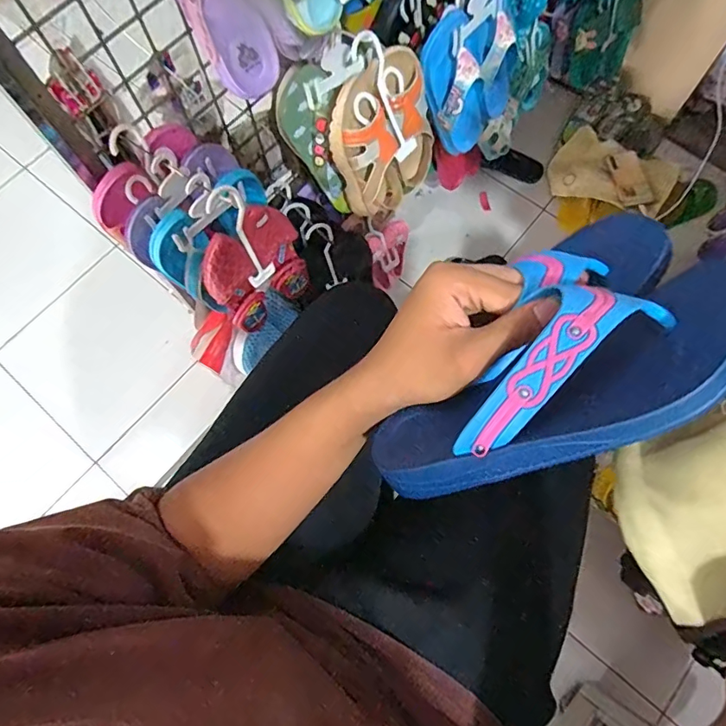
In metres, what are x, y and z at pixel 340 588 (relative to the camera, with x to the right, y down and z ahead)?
(-0.020, 0.206, 0.441)

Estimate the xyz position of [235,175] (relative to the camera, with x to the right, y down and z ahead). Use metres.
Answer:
(-0.158, -0.233, 0.598)

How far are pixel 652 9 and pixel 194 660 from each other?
1.47 m

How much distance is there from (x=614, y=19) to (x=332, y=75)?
0.82 metres

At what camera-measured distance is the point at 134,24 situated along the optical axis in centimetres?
52.8

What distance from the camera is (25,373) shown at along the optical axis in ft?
4.11

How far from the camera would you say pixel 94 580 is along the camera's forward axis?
0.29m

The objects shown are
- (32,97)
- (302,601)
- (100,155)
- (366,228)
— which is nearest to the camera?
(302,601)

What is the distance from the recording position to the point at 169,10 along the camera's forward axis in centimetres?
53.6

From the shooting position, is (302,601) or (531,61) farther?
(531,61)

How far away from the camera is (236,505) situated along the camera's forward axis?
0.37m

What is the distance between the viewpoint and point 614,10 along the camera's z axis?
103.6 centimetres

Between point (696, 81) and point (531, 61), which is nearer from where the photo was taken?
point (531, 61)

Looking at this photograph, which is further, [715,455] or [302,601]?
[302,601]

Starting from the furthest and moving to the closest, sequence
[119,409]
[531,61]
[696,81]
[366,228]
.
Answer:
1. [119,409]
2. [696,81]
3. [531,61]
4. [366,228]

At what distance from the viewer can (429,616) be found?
1.402 ft

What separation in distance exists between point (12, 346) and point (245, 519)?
1166 millimetres

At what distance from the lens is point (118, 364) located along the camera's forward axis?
137.2cm

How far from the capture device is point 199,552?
367 millimetres

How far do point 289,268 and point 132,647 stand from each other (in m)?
0.53

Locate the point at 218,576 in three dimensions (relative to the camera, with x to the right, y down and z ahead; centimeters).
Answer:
(-11.2, 16.5, 37.2)

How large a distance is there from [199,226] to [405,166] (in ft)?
1.13

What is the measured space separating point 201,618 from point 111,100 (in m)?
0.56
